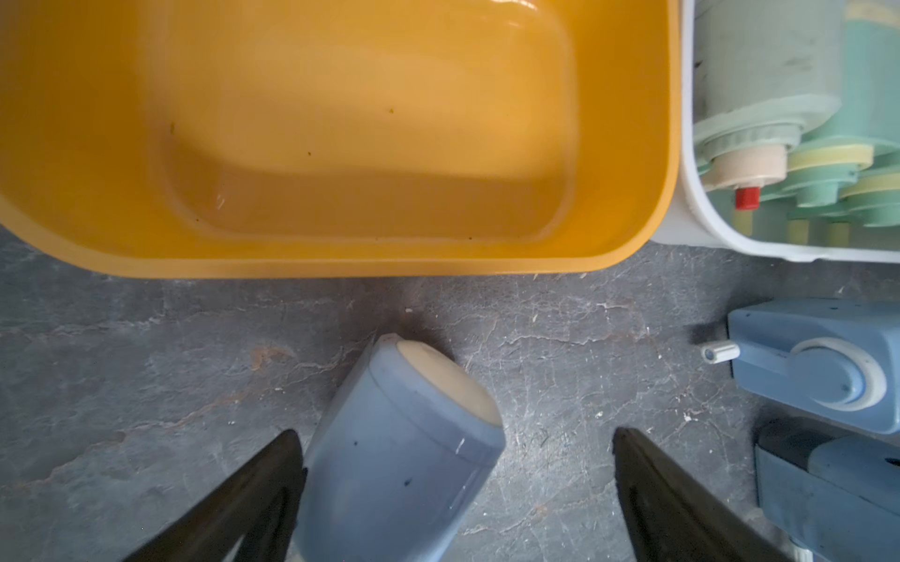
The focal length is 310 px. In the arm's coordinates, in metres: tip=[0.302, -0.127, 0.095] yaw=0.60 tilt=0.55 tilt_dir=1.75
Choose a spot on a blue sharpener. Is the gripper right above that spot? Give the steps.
Blue sharpener: pixel (390, 461)
Where the gripper would land: (453, 450)
Error right in the picture ≈ -0.019 m
Error up in the picture ≈ 0.001 m
Picture right, in the arm's axes = (cos(yaw), sin(yaw)) = (cos(0.60), sin(0.60)) = (0.825, 0.565)
Picture up, in the arm's axes = (-sin(yaw), cos(yaw)) = (-0.565, 0.825)
Move = error right × picture right + error up × picture up = -0.019 × (0.825, 0.565) + 0.001 × (-0.565, 0.825) = (-0.016, -0.010) m
Goal = tip + move = (0.302, -0.127) + (-0.016, -0.010) = (0.286, -0.137) m
Distance to move = √((-0.016)² + (-0.010)²) = 0.019 m
Lined up (within 0.02 m)? 0.019 < 0.02, so yes
